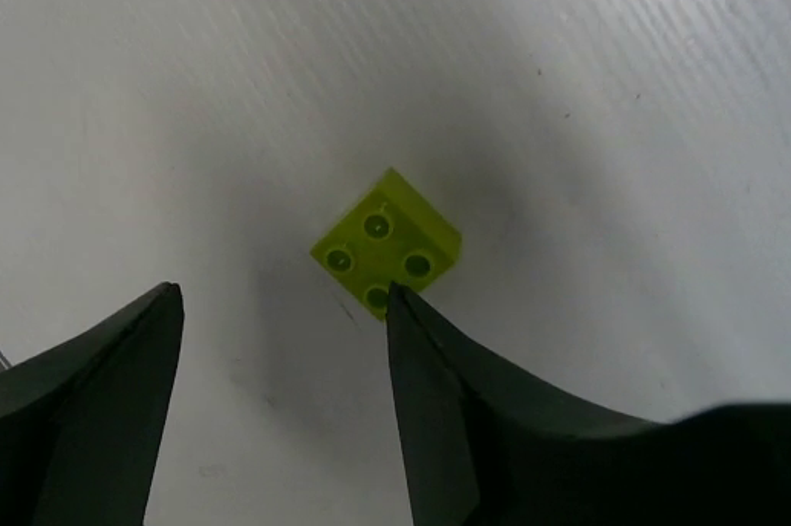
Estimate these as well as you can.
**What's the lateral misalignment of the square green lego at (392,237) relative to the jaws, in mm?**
About 30 mm right, I think.

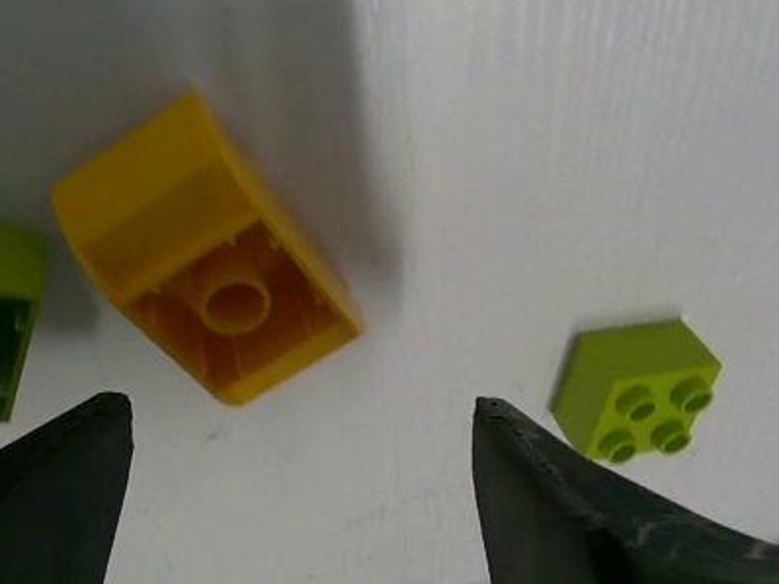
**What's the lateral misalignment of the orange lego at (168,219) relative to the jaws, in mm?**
About 21 mm left, I think.

